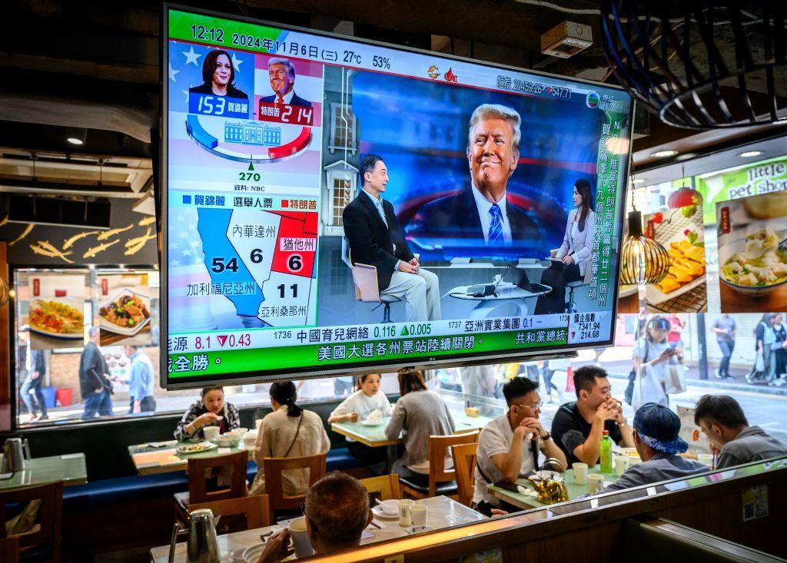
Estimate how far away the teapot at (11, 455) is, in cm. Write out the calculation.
Edges: (14, 437), (13, 473)
Actual span ~ 27.2 cm
Span in pixels = sqrt((14 - 13)**2 + (473 - 437)**2) = 36 px
Focal length ~ 600 px
Depth = focal length * actual span / span in pixels = 600 * 27.2 / 36 = 453.3 cm
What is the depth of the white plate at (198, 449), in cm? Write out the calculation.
Edges: (175, 451), (216, 444)
Actual span ~ 34.0 cm
Span in pixels = sqrt((216 - 175)**2 + (451 - 444)**2) = 42 px
Depth = focal length * actual span / span in pixels = 600 * 34.0 / 42 = 485.7 cm
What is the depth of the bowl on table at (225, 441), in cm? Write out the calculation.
Edges: (210, 440), (240, 440)
Actual span ~ 26.8 cm
Span in pixels = 240 - 210 = 30 px
Depth = focal length * actual span / span in pixels = 600 * 26.8 / 30 = 536.0 cm
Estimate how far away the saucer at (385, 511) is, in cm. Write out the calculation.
Edges: (372, 511), (399, 512)
Actual span ~ 14.0 cm
Span in pixels = sqrt((399 - 372)**2 + (512 - 511)**2) = 27 px
Depth = focal length * actual span / span in pixels = 600 * 14.0 / 27 = 311.1 cm
